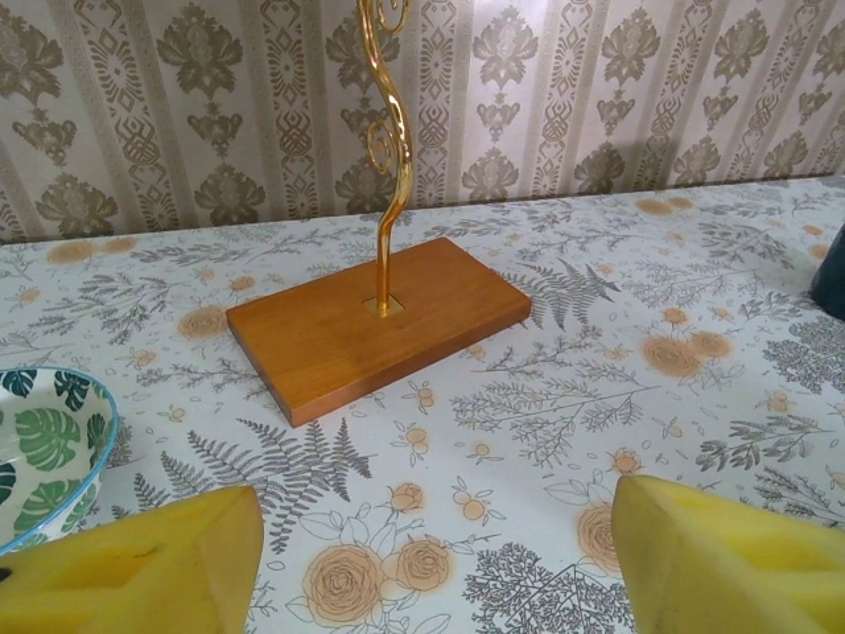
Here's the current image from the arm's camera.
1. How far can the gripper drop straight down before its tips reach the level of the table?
I'd estimate 18.3 centimeters.
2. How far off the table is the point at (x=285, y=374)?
Its height is 1.8 centimeters.
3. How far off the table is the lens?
The camera is at 26.8 centimeters.
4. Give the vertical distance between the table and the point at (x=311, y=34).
It's 17.2 centimeters up.
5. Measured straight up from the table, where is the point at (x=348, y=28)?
It's 17.7 centimeters up.
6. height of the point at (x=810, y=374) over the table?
It's 0.0 centimeters up.
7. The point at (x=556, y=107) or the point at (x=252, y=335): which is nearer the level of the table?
The point at (x=252, y=335) is lower.
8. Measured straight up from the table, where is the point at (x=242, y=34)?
It's 17.2 centimeters up.
